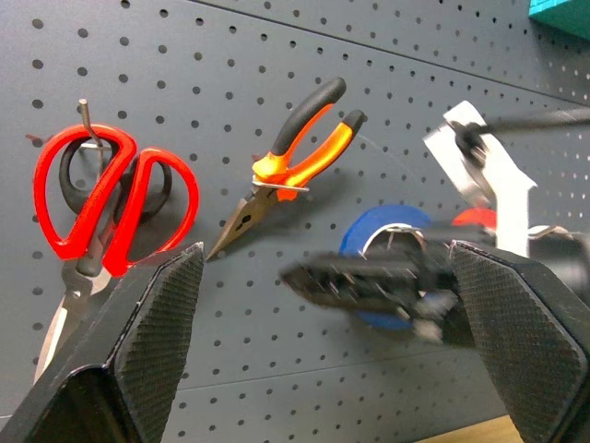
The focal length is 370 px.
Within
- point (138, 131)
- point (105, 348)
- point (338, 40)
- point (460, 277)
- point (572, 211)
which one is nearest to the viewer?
point (105, 348)

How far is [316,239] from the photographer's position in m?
0.321

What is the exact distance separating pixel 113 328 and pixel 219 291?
0.236 metres

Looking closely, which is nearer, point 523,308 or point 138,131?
point 523,308

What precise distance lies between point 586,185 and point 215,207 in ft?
1.599

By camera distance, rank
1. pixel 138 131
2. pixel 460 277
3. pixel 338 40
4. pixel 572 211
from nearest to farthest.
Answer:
pixel 460 277
pixel 138 131
pixel 338 40
pixel 572 211

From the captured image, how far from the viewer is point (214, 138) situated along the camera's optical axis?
0.277 metres

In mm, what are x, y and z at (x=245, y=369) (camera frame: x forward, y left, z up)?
(319, 41, -128)

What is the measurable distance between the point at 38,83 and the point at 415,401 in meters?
0.449

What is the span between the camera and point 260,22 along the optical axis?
280 mm

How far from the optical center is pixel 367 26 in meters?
0.318

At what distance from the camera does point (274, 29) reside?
11.22 inches

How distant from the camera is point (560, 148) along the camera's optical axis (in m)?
0.446

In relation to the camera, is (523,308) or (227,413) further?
(227,413)

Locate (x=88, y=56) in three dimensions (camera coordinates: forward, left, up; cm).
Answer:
(24.2, 13.7, 11.1)

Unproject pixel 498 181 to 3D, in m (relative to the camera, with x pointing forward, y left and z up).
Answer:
(0.163, -0.092, 0.019)

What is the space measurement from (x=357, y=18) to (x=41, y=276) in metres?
0.317

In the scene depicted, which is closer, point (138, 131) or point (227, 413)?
point (138, 131)

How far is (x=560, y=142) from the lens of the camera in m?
0.445

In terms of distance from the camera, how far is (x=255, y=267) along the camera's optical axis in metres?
0.303

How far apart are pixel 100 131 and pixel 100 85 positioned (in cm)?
4.9

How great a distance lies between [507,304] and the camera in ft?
0.260

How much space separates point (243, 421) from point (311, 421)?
69 mm
